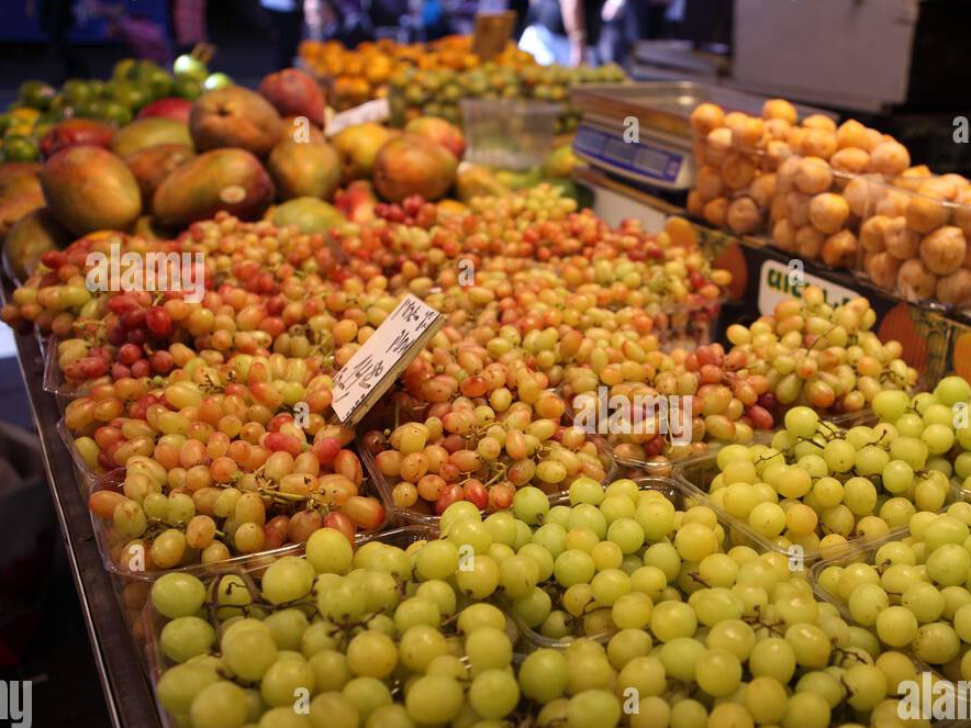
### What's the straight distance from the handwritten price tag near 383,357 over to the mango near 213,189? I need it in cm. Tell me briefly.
They're about 43.3 cm apart.

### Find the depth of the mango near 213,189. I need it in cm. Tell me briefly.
Roughly 99.1 cm from the viewpoint.

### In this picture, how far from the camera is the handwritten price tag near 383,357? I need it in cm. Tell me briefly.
Approximately 65.7 cm.

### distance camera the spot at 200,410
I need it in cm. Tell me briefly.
Somewhere near 65.3 cm.

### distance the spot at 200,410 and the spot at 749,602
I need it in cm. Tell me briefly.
It's about 33.0 cm.

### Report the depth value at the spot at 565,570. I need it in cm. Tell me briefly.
Roughly 56.4 cm.

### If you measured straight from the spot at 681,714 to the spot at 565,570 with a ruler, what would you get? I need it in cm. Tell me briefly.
About 10.4 cm, straight-line.

